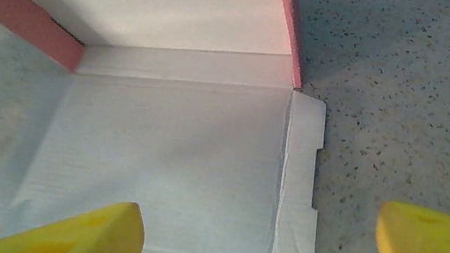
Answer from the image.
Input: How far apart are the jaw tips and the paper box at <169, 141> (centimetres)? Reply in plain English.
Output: The gap from the gripper tips to the paper box at <169, 141> is around 17.1 cm.
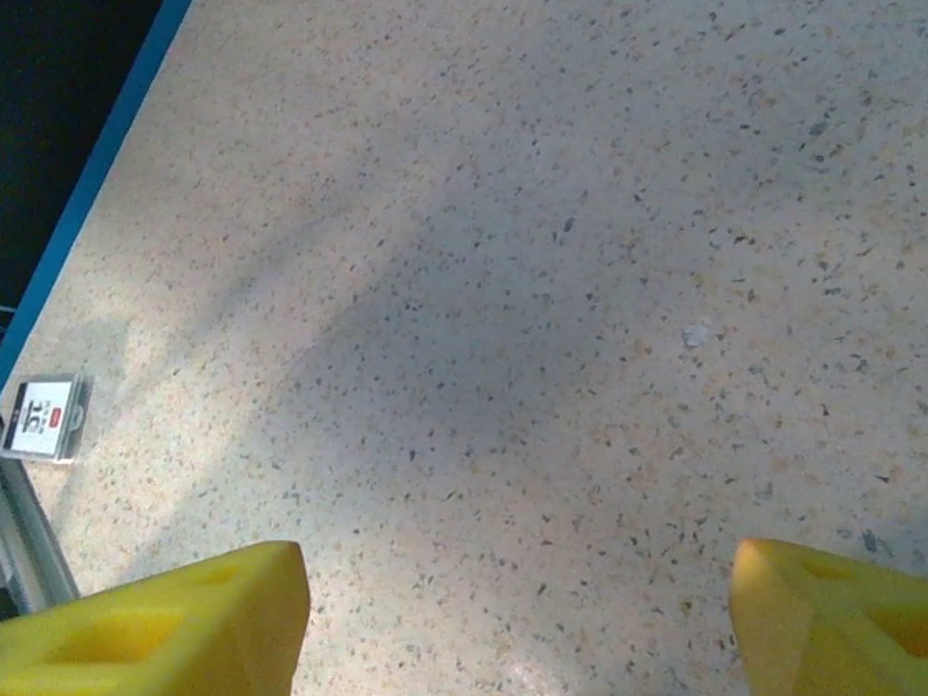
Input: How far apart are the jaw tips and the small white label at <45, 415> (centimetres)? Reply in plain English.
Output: The gap from the gripper tips to the small white label at <45, 415> is around 43.7 cm.
